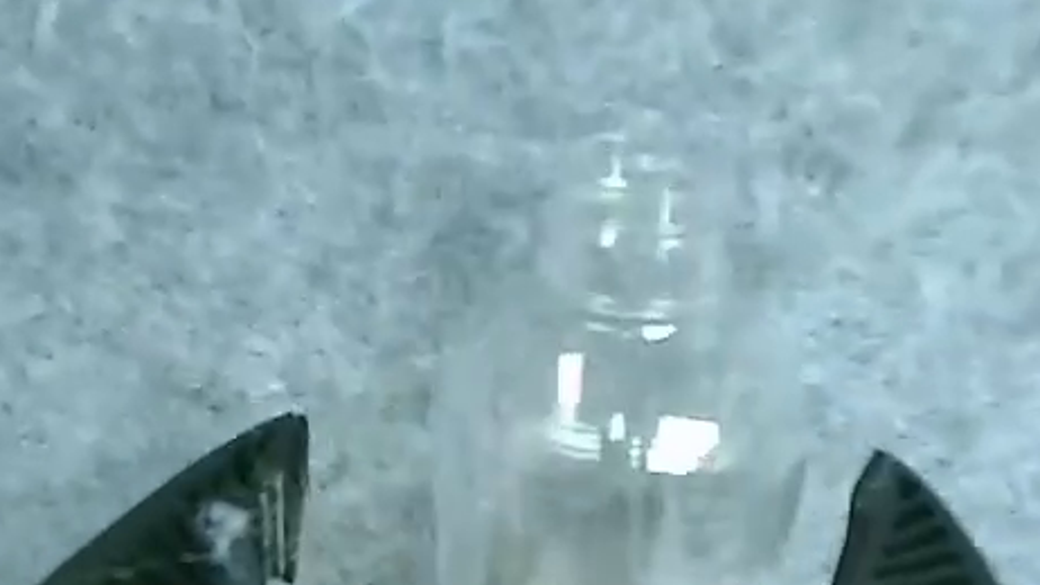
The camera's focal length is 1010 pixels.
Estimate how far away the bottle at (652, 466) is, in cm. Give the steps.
Real span ≈ 4.9 cm
Opposite edges: (437, 466), (800, 466)
Apparent span = 800 - 437 = 363 px
Depth = focal length · real span / apparent span = 1010 · 4.9 / 363 = 13.6 cm
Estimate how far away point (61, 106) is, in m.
0.122
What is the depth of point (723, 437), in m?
0.134
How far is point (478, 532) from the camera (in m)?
0.145
